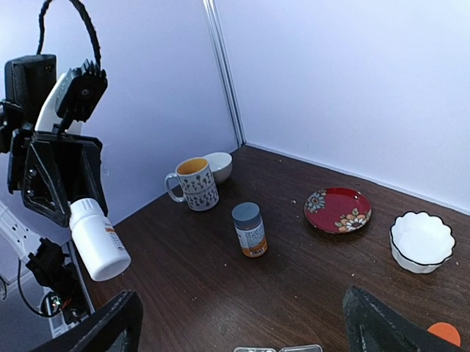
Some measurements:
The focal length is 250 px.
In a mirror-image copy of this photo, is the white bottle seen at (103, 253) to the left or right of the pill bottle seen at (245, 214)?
Right
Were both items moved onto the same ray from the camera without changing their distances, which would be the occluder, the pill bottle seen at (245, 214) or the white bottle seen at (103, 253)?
The white bottle
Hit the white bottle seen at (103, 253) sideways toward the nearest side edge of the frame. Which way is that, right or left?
Left
